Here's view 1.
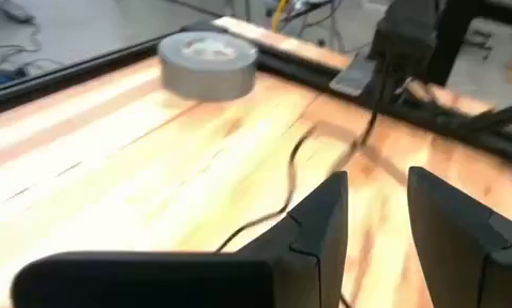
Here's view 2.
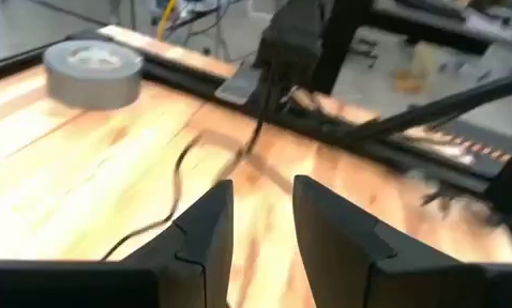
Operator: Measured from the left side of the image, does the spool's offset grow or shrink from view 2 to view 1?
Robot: Grow
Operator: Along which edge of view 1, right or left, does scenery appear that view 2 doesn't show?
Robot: Left
